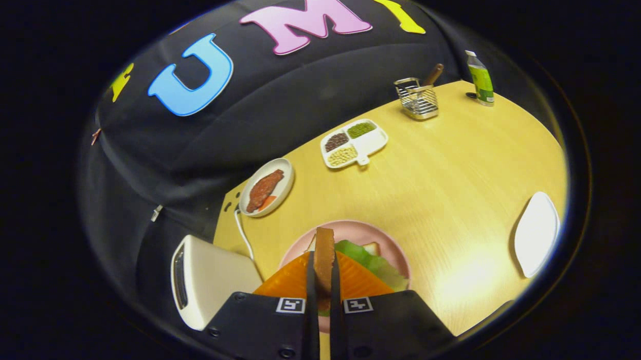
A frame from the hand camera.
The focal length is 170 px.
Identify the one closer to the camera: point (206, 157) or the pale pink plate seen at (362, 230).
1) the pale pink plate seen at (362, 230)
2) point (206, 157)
1

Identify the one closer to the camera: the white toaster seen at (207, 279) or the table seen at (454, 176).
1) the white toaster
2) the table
1

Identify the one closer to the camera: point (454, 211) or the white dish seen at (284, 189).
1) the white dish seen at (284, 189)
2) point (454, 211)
2

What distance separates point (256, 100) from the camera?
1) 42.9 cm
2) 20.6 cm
1

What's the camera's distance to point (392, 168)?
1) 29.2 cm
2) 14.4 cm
1

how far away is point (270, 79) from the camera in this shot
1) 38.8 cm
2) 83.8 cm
1

